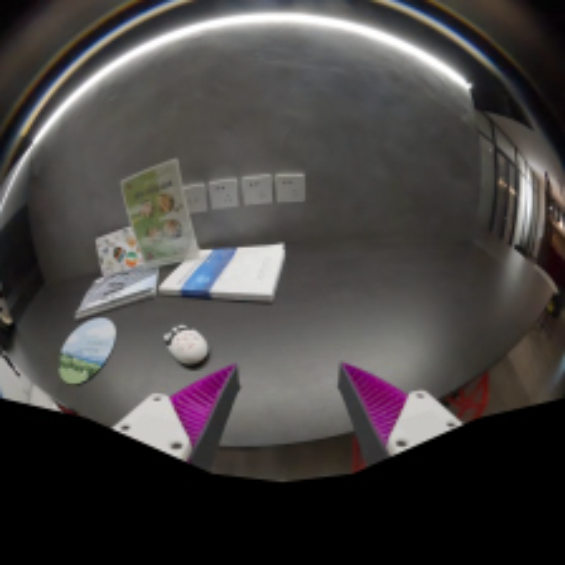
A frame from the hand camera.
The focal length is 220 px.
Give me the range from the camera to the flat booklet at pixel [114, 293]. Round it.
51 cm

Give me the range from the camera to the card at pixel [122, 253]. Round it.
63 cm

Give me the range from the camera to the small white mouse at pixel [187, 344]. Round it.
33 cm

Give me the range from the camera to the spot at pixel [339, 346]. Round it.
36 cm

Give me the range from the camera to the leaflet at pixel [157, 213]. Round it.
56 cm

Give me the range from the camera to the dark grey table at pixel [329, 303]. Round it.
46 cm

